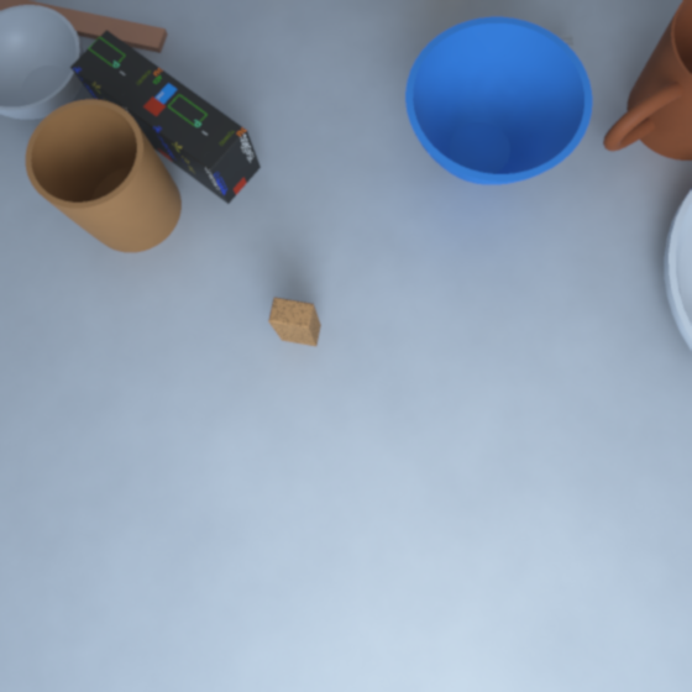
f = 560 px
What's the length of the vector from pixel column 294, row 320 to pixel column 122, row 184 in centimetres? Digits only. 12.2
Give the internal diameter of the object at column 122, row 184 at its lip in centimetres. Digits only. 6.1
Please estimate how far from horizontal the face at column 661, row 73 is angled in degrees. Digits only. 86
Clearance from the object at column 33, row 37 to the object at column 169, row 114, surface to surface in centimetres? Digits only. 0.5
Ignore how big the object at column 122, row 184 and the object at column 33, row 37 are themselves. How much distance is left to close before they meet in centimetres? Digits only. 4.4
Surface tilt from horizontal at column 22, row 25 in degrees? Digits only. 69
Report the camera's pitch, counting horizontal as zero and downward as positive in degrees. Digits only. 78
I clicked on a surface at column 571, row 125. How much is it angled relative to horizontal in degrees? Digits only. 68
